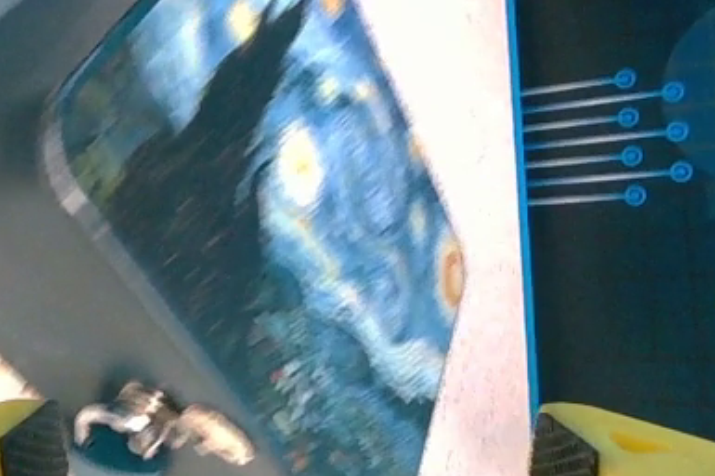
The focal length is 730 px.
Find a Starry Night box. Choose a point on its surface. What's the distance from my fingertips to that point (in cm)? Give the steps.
Where the fingertips would meet: pixel (292, 439), depth ≈ 9.3 cm
Starry Night box: pixel (164, 183), depth ≈ 14.2 cm
Ahead = object depth - fingertip depth = 14.2 - 9.3 = 4.9 cm
Right of the fingertips ≈ -2.4 cm
Down from the fingertips ≈ -3.2 cm
Total distance = sqrt(ahead^2 + right^2 + down^2) = sqrt(4.9^2 + (-2.4)^2 + (-3.2)^2) = 6.3 cm
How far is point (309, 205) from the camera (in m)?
0.188
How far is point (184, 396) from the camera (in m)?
0.162
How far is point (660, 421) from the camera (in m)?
0.625
